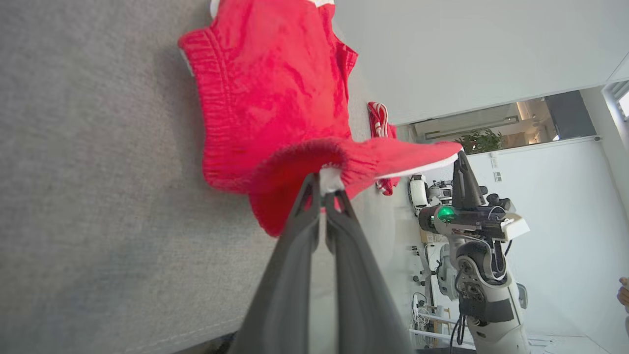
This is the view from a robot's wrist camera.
Operator: What distance is the point at <86, 198> from the camera at?
A) 7.0 cm B) 10.0 cm C) 4.8 cm
Robot: B
Operator: At what distance from the camera does the point at <480, 166> appear?
A) 161.1 cm B) 340.0 cm
Robot: B
Operator: How far is the point at <138, 342> from where the picture was taken?
A) 63.4 cm B) 11.7 cm C) 20.5 cm D) 36.0 cm
Robot: B
